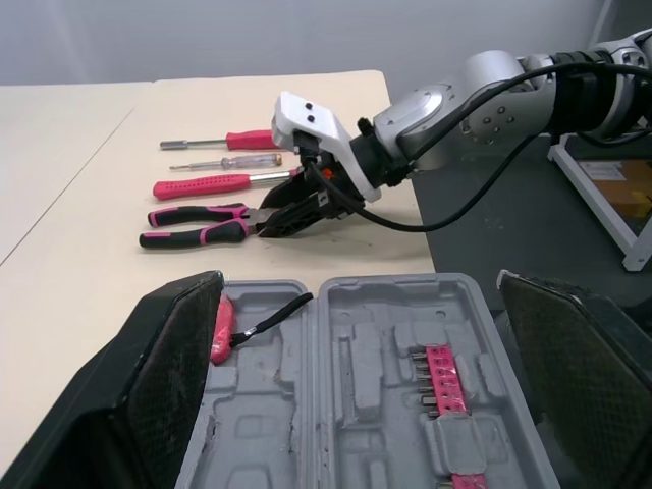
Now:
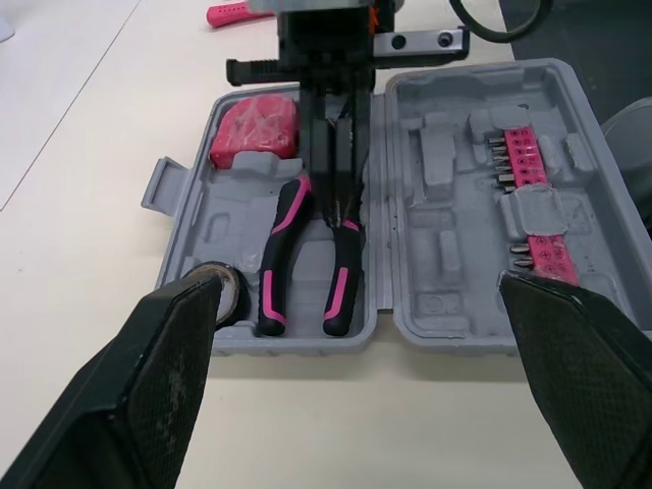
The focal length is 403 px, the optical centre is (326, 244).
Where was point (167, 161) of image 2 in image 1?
hidden
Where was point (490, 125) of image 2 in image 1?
[413, 341]
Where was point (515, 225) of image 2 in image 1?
[440, 459]
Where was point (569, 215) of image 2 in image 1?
[488, 439]
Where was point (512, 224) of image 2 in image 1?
[437, 457]
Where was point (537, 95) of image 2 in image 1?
[452, 303]
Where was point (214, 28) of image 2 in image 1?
[159, 200]
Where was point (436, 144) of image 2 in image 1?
[365, 358]
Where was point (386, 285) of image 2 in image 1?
out of view
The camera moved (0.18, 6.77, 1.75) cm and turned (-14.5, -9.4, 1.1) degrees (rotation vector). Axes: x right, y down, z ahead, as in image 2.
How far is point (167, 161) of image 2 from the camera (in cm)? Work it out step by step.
Same point in image 1: hidden, so can't triangulate
Depth ≈ 24.9 cm
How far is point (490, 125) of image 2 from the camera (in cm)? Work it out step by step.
Same point in image 1: (413, 341)
Lens distortion: small
With the camera's turn undone = (413, 341) rotated by (14.5, 9.4, -1.1) degrees = (483, 237)
Disparity in y = 237 - 125 = 112 px
Pixels from centre = 237 - 244 = -7 px
Depth = (focal length · move down - pixels from centre · move ahead) / disparity = (403 · 6.77 - (-7) · 1.75) / 112 = (2728.31 - (-12.25)) / 112 = 2740.56 / 112 = 24.5 cm
